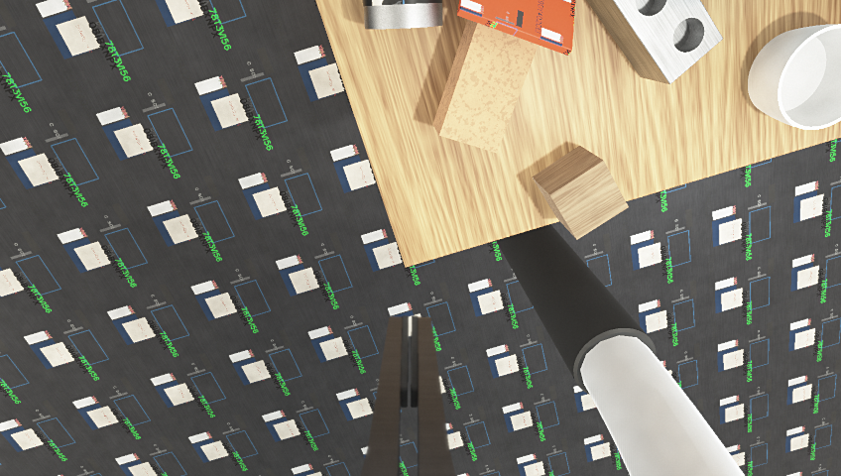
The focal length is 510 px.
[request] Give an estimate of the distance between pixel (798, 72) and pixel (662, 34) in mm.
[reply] 167mm
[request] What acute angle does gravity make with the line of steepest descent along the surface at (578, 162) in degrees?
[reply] 0°
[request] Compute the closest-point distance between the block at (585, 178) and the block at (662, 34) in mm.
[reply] 74mm
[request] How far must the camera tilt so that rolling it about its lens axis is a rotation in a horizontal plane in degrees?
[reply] 25°
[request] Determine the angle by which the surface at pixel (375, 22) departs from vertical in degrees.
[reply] 41°
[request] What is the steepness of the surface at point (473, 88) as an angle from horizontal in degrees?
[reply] 0°
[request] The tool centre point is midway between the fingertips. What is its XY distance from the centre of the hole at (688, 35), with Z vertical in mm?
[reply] 238mm
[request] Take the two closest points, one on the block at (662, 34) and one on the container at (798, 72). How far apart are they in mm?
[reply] 63mm
